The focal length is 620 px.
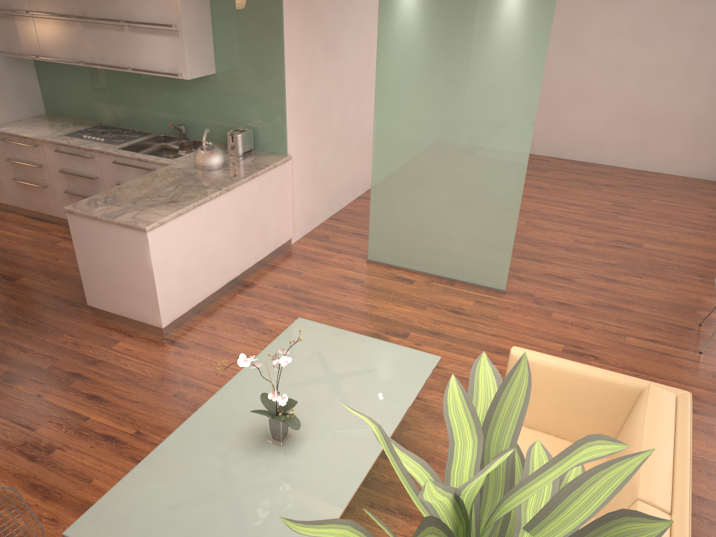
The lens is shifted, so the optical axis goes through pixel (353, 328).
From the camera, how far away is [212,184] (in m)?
4.89

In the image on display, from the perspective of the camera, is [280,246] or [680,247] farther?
[680,247]

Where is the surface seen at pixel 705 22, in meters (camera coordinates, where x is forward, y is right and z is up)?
(7.47, 4.26, 3.71)

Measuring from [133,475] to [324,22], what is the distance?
180 inches

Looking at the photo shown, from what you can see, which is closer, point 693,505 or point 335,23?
point 693,505

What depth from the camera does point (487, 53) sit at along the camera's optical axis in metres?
4.53

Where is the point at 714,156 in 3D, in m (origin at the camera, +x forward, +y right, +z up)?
(8.09, 4.74, 2.25)

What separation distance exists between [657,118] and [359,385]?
23.0 ft

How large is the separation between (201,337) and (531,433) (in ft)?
8.45

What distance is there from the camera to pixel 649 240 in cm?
644

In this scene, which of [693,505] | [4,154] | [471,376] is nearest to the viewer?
[471,376]

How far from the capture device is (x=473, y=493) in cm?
81

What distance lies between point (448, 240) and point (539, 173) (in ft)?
11.9

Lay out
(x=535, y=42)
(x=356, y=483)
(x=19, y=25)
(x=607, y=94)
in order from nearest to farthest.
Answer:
(x=356, y=483), (x=535, y=42), (x=19, y=25), (x=607, y=94)

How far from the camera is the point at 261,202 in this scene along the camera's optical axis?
5378 millimetres

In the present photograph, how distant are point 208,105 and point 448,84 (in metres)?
2.32

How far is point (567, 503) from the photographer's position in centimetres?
91

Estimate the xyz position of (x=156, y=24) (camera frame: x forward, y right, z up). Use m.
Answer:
(5.07, -1.61, 2.50)

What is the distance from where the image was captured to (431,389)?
4.19 m

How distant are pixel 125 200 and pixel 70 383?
55.0 inches

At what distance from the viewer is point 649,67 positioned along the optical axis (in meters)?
7.94

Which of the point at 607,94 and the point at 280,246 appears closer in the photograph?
the point at 280,246

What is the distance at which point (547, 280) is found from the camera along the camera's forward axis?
5.60 meters
